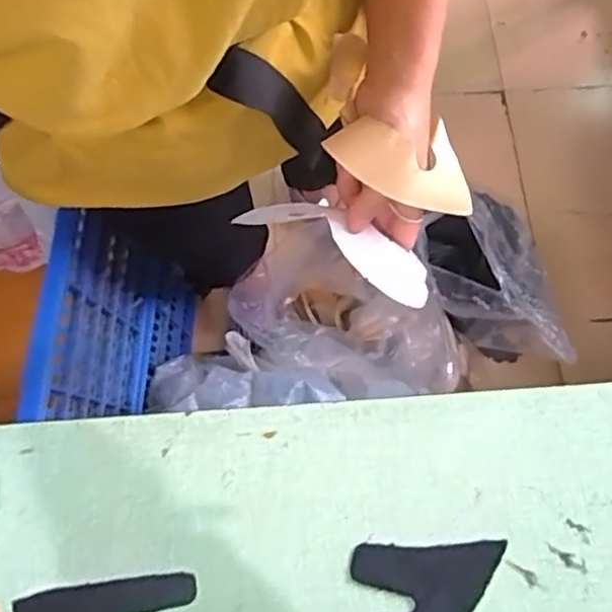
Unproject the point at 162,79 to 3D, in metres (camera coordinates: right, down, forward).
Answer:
(-0.066, -0.111, 0.301)

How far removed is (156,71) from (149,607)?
0.261 m

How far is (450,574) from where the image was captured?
1.384ft

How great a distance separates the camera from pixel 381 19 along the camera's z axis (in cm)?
38.0

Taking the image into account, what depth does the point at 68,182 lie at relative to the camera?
44.9 cm

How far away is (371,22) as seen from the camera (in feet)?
1.270

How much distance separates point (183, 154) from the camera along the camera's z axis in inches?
16.60

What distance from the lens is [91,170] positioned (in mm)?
430

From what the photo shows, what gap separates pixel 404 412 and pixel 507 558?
10.4 cm

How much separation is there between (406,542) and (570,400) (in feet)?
0.454

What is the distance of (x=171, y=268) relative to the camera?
1025mm

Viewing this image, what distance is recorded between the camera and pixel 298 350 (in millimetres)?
948

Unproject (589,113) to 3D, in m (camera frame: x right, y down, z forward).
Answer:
(0.611, -0.417, 1.271)

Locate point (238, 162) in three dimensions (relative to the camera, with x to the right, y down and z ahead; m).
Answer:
(-0.044, -0.105, 0.448)

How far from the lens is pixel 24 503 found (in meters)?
0.446
